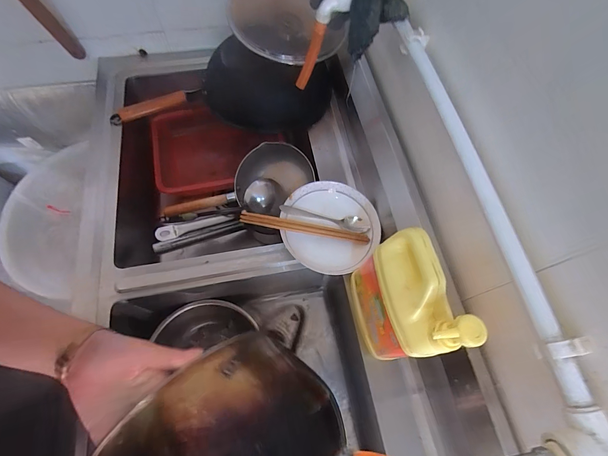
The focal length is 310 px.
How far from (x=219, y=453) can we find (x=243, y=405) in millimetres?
37

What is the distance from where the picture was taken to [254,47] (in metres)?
0.60

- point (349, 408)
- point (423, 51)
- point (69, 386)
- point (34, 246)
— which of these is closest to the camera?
point (69, 386)

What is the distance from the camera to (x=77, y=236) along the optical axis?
0.89 metres

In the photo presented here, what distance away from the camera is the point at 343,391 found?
673mm

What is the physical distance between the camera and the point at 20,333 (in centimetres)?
29.6

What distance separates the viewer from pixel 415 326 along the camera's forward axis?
360 mm

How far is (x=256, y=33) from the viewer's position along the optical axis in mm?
693

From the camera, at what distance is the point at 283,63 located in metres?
0.62

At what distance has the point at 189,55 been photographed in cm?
78.2

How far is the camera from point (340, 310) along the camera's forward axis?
0.74m

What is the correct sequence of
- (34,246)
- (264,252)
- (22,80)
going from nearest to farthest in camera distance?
(264,252) < (22,80) < (34,246)

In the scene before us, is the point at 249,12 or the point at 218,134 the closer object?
the point at 249,12

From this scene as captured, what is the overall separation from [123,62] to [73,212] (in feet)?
1.46

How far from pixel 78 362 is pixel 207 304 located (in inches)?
14.80

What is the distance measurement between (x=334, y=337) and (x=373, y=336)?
288mm

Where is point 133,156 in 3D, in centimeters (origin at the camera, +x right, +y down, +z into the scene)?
(-47.1, -19.9, 85.7)

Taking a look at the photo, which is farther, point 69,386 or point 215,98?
point 215,98

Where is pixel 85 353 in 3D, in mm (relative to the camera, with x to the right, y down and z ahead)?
(-206, 119, 292)

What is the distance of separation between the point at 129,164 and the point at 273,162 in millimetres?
431

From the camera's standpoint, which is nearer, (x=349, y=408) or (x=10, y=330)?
(x=10, y=330)

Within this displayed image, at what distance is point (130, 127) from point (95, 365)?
29.69 inches

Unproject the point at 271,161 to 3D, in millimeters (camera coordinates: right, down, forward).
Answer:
(-75, -155, 720)
